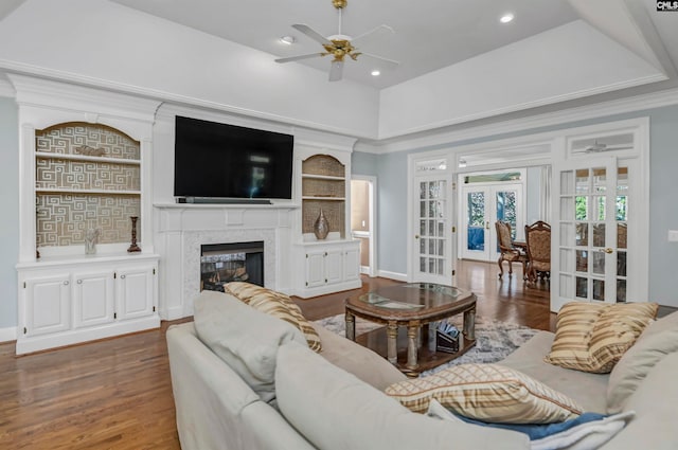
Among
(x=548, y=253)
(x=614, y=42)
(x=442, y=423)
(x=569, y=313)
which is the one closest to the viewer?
(x=442, y=423)

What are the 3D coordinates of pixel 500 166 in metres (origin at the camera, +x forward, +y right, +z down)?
(5.34, 2.35, -0.85)

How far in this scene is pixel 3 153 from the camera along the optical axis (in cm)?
367

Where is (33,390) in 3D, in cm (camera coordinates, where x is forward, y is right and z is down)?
(274, -228, 123)

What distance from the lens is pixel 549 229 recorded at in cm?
616

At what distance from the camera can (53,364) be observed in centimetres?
321

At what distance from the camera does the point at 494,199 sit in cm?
1001

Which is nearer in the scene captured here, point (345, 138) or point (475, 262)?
point (345, 138)

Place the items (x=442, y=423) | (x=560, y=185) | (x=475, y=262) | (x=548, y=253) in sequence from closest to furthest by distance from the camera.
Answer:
1. (x=442, y=423)
2. (x=560, y=185)
3. (x=548, y=253)
4. (x=475, y=262)

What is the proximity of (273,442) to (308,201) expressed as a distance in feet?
17.0

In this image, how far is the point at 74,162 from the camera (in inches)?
159

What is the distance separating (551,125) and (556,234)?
1477mm

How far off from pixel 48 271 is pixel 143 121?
190cm

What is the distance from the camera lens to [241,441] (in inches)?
47.0

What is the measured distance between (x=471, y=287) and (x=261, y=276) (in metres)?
3.70

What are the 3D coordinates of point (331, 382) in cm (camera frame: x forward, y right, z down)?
(107, -2, 46)

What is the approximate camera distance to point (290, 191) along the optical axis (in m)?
5.61

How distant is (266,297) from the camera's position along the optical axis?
222 centimetres

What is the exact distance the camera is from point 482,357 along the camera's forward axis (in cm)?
328

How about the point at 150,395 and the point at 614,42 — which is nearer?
the point at 150,395

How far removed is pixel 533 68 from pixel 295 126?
3.24 meters

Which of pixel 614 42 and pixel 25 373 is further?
pixel 614 42

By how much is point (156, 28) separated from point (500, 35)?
3866 mm
